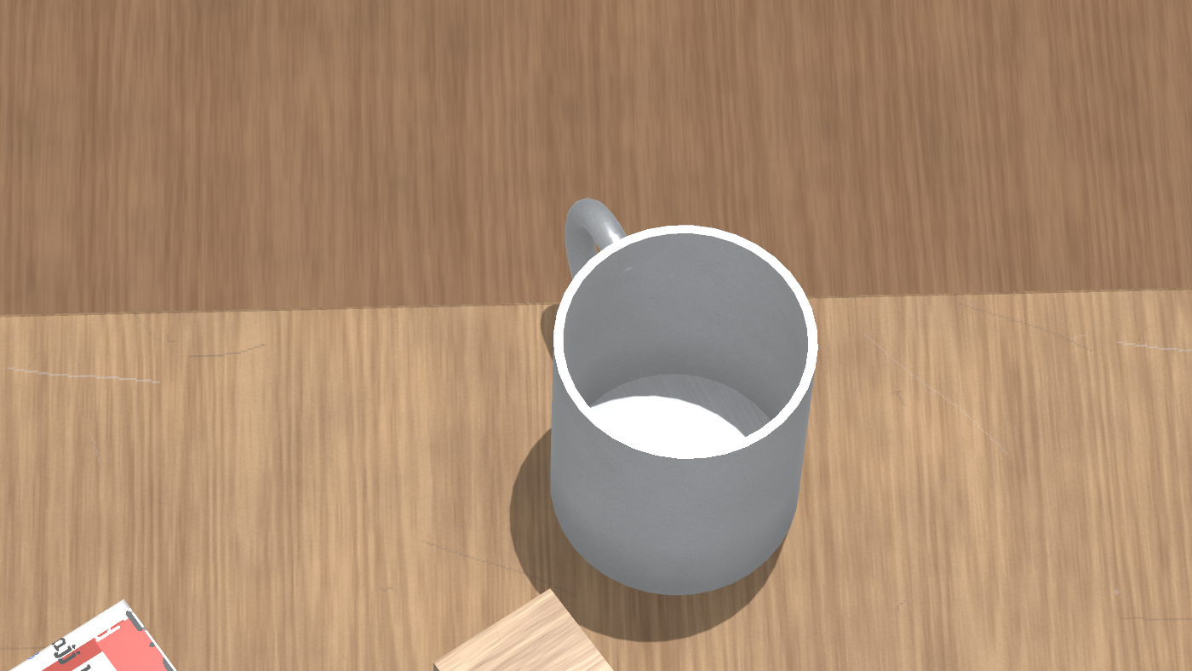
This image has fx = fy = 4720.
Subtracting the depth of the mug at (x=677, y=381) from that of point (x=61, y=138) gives 3 feet.
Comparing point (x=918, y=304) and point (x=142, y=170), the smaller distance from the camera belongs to point (x=918, y=304).
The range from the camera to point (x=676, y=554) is 5 feet.
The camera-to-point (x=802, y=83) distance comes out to 9 feet.
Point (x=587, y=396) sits 5 feet from the camera.
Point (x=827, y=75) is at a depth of 9 feet.
